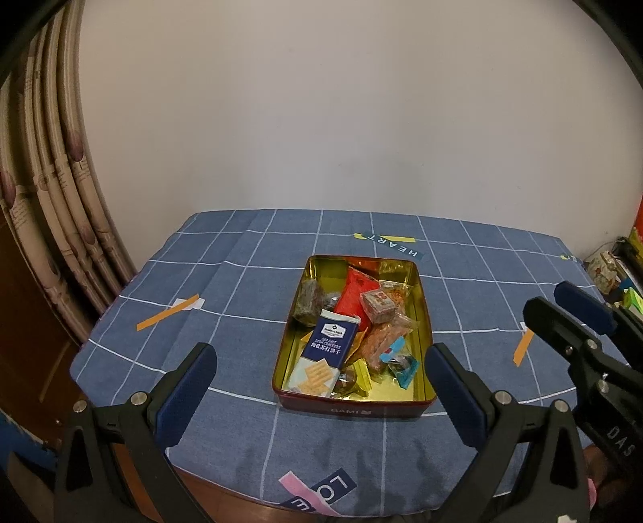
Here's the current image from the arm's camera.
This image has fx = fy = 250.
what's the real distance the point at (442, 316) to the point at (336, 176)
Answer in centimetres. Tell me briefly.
It's about 40.8 cm.

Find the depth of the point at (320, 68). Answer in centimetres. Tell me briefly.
I'd estimate 40.7 cm.

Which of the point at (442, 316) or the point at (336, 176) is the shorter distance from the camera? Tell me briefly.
The point at (442, 316) is closer.

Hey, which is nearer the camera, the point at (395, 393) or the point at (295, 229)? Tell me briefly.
The point at (395, 393) is in front.

